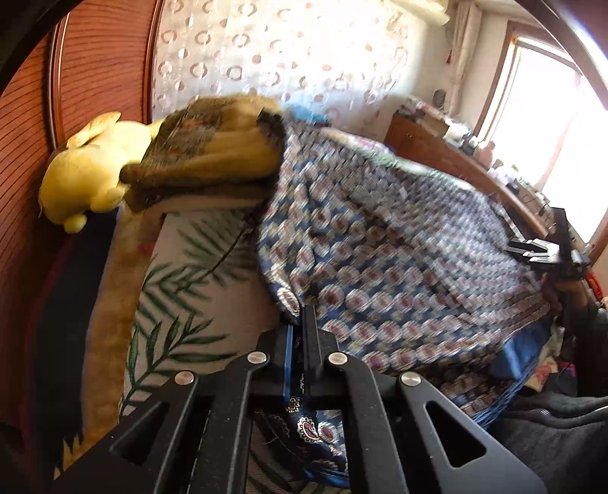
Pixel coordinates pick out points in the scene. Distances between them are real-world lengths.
As the crow flies, pixel 105,329 to pixel 414,239 is 46.3 cm.
Of pixel 151,153 and pixel 415,347, the one farther from the camera is pixel 151,153.
The estimated depth of pixel 382,285 from the camera is 16.3 cm.
From the viewpoint of this photo, pixel 105,329 is 28.3 cm away.
